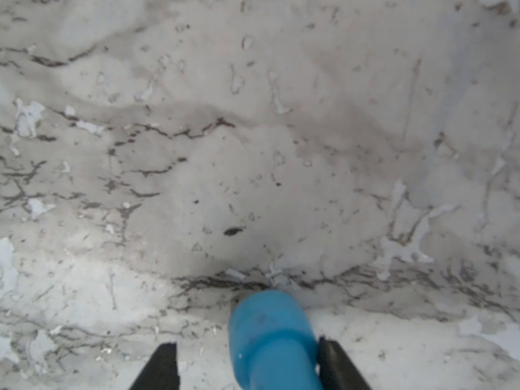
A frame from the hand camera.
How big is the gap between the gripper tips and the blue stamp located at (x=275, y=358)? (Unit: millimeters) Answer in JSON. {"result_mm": 17}
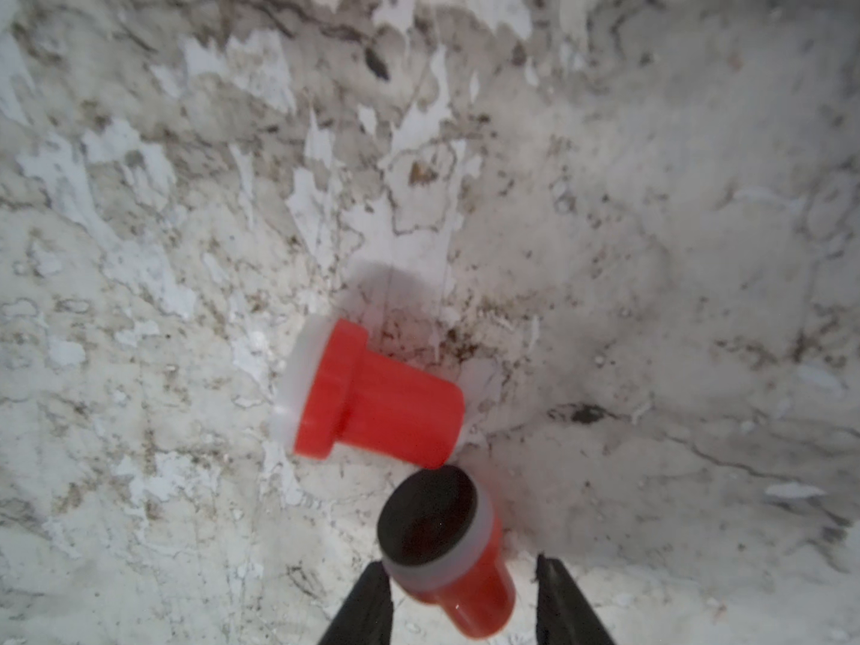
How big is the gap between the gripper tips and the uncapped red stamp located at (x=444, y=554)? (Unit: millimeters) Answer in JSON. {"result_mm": 20}
